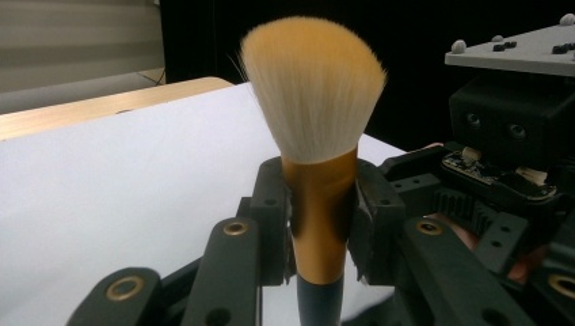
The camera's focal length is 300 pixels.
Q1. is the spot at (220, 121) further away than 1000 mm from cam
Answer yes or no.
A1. no

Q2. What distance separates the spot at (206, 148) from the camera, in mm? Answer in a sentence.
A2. From the lens, the spot at (206, 148) is about 381 mm away.

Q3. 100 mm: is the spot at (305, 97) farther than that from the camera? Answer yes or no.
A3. no

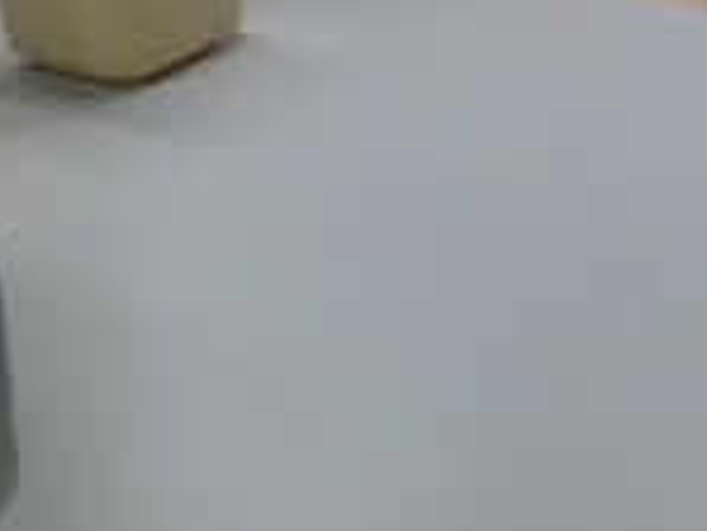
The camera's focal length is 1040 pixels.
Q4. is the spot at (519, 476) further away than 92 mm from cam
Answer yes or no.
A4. yes

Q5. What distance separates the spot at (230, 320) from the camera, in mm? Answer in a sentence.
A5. From the lens, the spot at (230, 320) is about 271 mm away.

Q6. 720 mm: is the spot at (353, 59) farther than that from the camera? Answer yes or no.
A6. no

